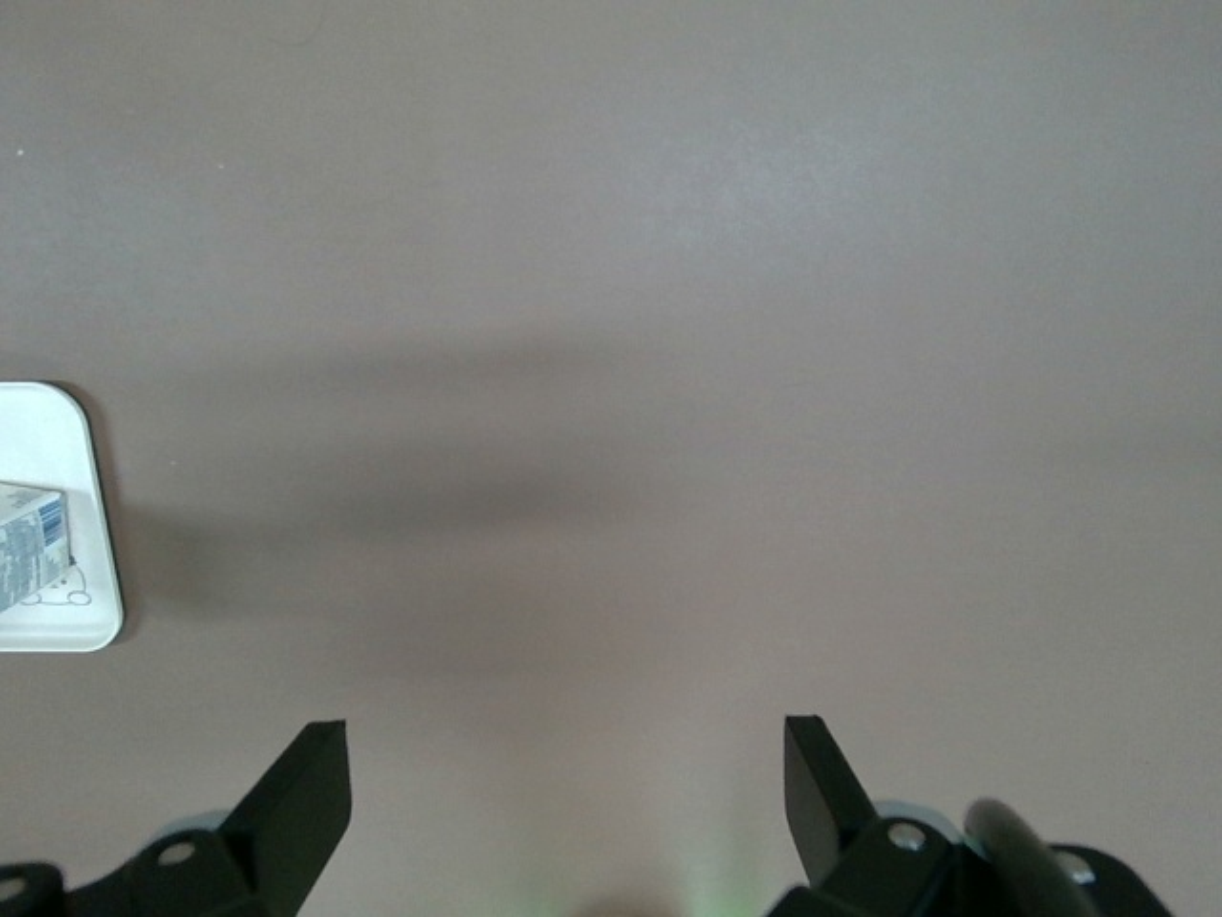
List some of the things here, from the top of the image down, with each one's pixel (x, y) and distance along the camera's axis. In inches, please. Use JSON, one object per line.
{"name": "white plastic tray", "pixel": [44, 434], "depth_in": 21.6}
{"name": "white blue box", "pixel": [35, 553], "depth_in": 21.1}

